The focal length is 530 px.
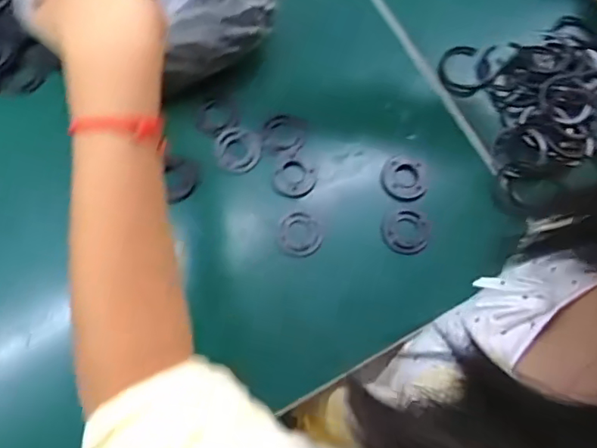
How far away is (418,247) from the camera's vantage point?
1.609 feet

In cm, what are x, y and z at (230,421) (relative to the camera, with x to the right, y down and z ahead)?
(-3.6, 10.4, 28.0)

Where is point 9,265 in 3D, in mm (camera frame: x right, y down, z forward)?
(-279, 40, 513)

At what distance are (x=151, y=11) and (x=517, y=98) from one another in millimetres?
379

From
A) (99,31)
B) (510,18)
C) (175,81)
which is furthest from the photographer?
(510,18)

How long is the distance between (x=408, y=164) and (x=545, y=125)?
141 mm

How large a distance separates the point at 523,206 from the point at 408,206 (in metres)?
0.111

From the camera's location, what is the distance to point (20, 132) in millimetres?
534

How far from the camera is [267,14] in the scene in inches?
19.07

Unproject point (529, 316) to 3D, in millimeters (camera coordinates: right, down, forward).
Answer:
(140, 56, 322)

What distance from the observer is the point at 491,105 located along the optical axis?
1.750ft

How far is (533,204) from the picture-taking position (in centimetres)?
50.8

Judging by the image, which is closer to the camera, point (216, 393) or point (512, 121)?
point (216, 393)

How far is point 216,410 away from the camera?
0.285m

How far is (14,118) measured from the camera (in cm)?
52.8

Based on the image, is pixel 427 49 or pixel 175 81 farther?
pixel 427 49

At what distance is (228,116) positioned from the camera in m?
0.522

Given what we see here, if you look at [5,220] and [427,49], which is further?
[427,49]

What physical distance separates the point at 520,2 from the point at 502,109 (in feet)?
0.445

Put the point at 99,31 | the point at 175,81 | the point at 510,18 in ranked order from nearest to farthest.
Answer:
the point at 99,31
the point at 175,81
the point at 510,18

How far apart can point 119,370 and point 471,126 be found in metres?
0.400

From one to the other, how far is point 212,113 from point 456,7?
306 mm

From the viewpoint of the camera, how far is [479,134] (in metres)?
0.530
